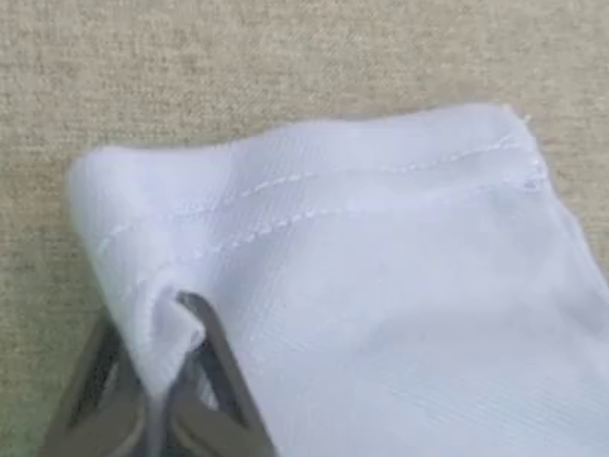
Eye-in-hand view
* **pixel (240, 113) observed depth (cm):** 12.7
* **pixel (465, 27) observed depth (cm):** 15.5
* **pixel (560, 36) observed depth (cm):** 16.6
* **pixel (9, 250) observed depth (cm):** 10.3
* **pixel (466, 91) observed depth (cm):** 15.1
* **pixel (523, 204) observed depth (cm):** 15.2
